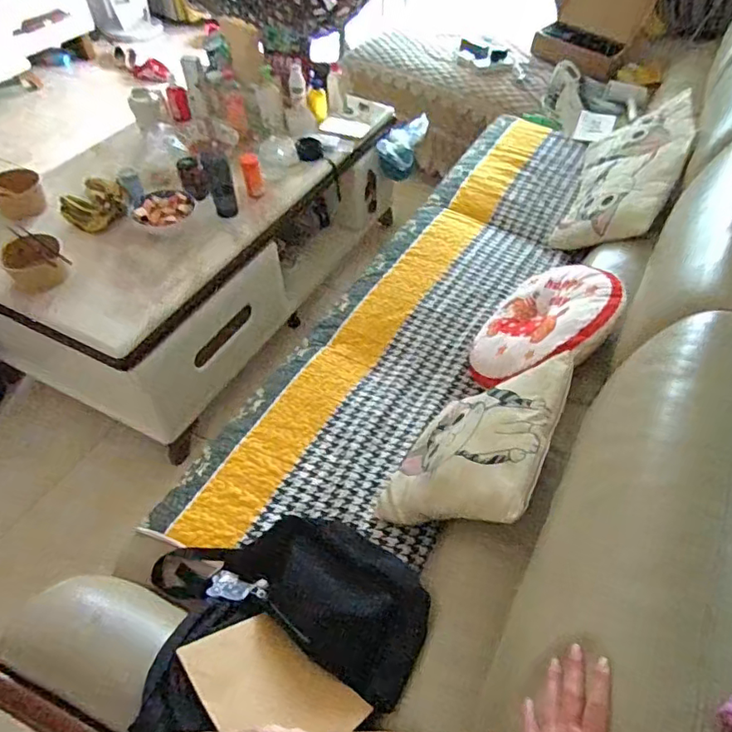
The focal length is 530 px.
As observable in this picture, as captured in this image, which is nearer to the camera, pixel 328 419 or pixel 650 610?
pixel 650 610

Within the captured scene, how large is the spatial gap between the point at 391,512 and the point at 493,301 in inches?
24.65

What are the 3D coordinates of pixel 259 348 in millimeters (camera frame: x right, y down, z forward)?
(-313, -47, 1627)

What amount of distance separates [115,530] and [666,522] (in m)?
1.481

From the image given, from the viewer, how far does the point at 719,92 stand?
1.380 m

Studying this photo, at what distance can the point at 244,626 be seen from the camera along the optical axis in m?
0.829

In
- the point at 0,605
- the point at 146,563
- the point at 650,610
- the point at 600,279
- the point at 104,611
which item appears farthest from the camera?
the point at 0,605

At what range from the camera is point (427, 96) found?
6.507 feet

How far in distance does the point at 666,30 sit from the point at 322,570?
2.072 meters

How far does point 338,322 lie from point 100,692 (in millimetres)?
903

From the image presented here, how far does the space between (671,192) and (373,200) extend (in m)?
0.906

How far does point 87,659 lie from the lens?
763 millimetres

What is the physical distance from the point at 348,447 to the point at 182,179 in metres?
0.890

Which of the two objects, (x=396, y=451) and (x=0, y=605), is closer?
(x=396, y=451)

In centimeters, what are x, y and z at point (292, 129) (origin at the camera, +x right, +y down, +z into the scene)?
(-21.6, -70.7, 171.3)

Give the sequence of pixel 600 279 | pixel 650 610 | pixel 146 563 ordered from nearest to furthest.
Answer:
1. pixel 650 610
2. pixel 146 563
3. pixel 600 279

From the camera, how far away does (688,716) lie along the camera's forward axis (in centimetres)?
43.6

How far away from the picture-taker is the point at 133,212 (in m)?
1.421

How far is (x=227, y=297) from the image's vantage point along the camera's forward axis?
143.2cm

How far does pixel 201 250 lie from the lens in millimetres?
1414

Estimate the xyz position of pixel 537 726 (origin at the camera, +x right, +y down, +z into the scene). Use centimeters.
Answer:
(16.7, 35.1, 47.9)

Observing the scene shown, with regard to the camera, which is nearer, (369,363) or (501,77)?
(369,363)

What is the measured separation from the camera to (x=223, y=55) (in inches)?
66.77
